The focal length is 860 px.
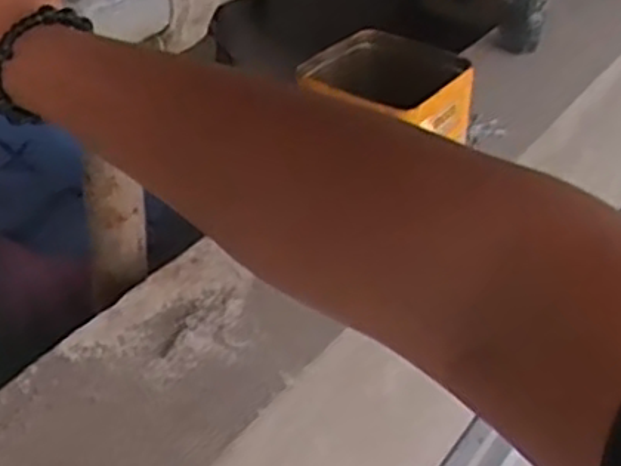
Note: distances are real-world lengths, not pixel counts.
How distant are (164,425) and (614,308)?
36.6 centimetres

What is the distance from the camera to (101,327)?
2.100ft

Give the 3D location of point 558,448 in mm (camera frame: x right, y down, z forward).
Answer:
(79, 69, 277)

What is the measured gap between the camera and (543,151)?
1039 mm

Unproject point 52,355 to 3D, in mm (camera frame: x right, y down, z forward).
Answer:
(-182, 86, 616)

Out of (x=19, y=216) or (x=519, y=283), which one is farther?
(x=19, y=216)

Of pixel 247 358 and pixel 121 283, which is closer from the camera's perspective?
pixel 247 358

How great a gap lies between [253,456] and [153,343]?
10.7cm

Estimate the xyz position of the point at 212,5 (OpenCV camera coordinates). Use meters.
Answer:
(-0.064, -0.148, 0.553)

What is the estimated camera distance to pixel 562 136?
103.6 centimetres

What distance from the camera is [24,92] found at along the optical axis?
392 millimetres

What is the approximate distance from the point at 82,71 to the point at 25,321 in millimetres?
981

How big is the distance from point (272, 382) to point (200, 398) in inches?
1.97

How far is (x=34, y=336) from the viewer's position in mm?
1283

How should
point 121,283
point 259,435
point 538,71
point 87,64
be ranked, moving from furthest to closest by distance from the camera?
point 538,71 > point 121,283 > point 259,435 > point 87,64

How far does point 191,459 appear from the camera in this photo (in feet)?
1.777

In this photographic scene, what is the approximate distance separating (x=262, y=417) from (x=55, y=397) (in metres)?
0.139

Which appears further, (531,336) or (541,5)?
(541,5)

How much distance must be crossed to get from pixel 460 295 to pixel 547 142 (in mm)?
794

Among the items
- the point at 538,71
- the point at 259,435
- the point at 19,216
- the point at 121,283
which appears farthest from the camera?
the point at 19,216

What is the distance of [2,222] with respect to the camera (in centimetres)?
119.1

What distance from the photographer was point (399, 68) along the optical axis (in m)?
0.722

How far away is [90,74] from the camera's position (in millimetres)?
378
